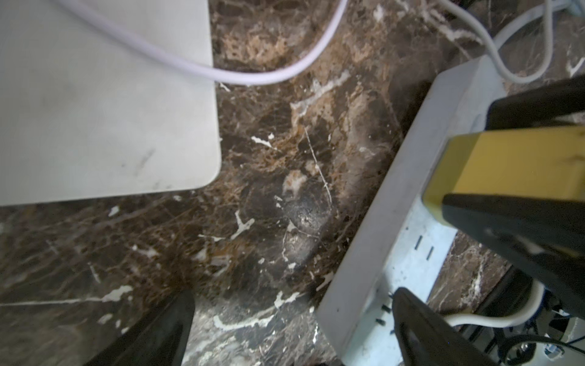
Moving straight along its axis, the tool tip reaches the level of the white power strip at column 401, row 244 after 1.4 cm.
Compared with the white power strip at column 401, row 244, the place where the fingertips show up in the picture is lower.
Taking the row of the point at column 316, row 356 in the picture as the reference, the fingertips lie above it.
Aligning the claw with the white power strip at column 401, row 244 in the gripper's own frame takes 5.4 cm to the right and 1.8 cm up.
